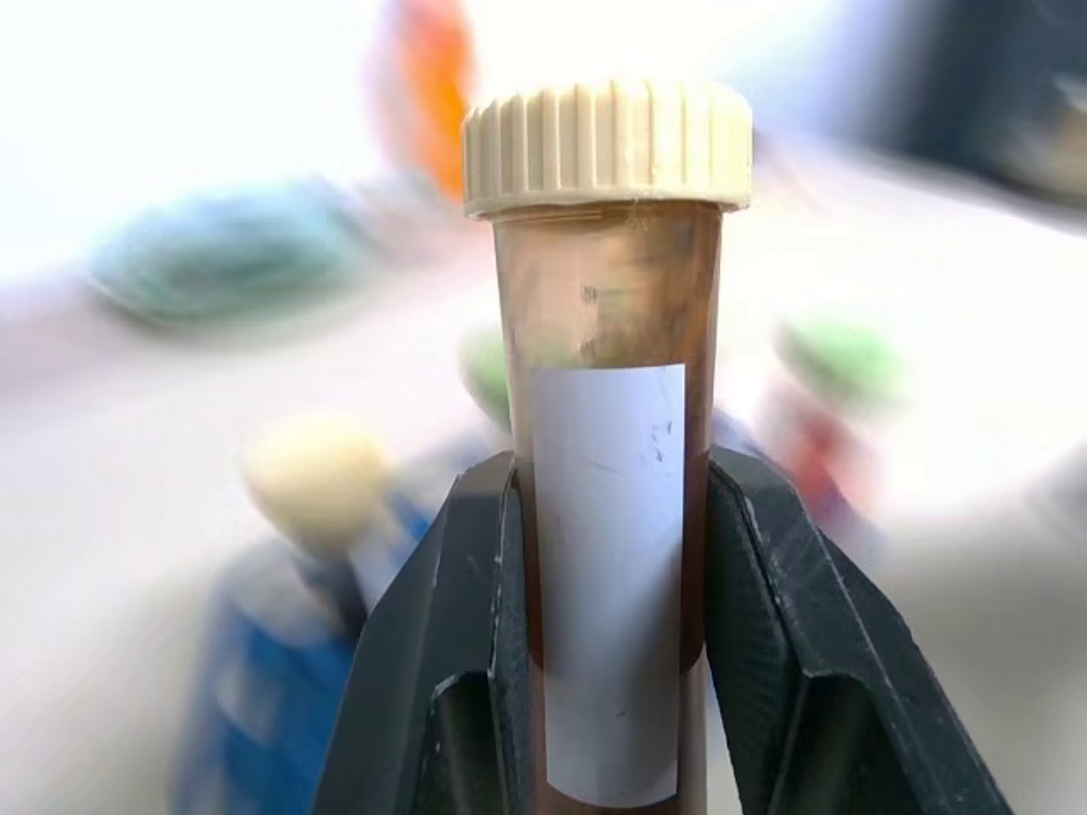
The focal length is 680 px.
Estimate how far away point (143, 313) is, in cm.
48.4
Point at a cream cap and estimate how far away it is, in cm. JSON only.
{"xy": [620, 140], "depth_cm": 6.5}
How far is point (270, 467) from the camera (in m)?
0.179
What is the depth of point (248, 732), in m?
0.201
